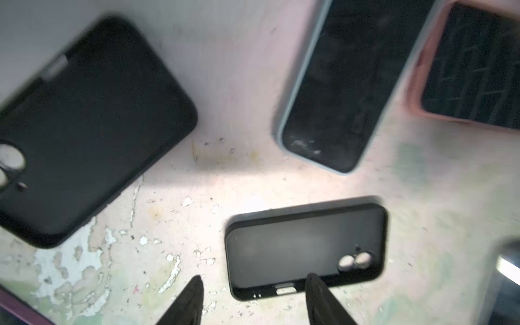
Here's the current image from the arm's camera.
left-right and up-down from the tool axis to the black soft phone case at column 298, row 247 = Right: 4 cm, down: 4 cm
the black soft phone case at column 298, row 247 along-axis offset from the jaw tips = 6 cm
